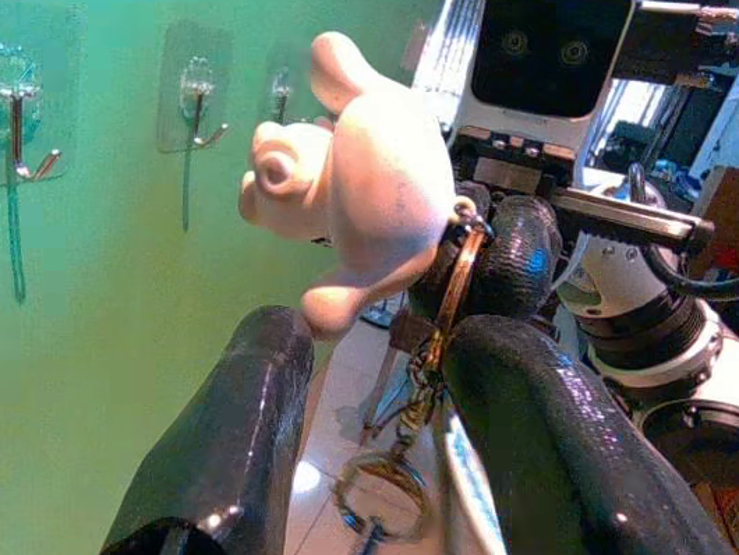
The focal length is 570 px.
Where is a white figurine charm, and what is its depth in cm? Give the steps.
Pixel: (366, 181)
Opposite edges: (269, 229), (428, 114)
Size in the image = √((428 − 269)² + (229 − 114)²) = 196 px
Actual size ≈ 3.6 cm
Depth = focal length × actual size / size in the image = 570 × 3.6 / 196 = 10.5 cm
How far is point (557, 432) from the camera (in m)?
0.07
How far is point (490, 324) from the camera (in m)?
0.09
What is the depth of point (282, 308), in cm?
10.1
